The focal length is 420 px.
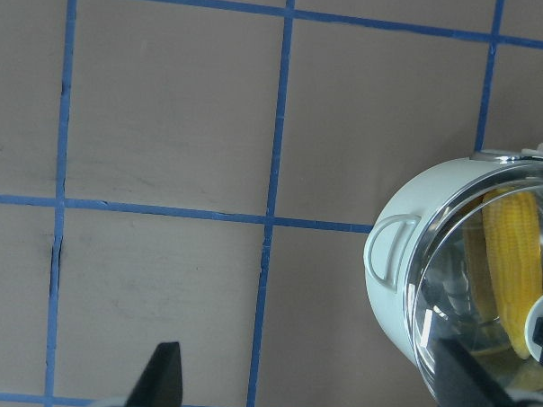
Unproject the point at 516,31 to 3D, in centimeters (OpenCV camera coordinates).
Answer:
(28.9, -20.3, 48.5)

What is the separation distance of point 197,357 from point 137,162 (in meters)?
0.24

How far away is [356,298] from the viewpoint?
0.51 metres

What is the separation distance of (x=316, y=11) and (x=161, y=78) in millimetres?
192

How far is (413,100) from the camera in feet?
1.59

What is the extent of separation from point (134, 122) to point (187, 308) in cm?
22.6

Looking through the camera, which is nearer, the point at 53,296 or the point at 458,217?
the point at 458,217

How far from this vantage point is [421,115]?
48.9 centimetres

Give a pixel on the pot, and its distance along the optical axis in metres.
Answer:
[387,290], 0.390 metres

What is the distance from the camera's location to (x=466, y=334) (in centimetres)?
45.8

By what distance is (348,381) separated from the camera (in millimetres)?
517

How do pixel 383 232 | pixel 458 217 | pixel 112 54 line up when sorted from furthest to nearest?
pixel 112 54, pixel 383 232, pixel 458 217

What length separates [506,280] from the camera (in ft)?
1.39

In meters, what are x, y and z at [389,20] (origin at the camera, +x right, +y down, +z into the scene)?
(0.136, -0.211, 0.476)

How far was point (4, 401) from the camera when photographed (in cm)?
49.7

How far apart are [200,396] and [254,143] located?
1.030 feet

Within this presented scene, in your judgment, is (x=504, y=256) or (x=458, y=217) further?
(x=504, y=256)

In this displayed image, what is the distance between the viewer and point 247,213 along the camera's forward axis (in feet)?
1.61
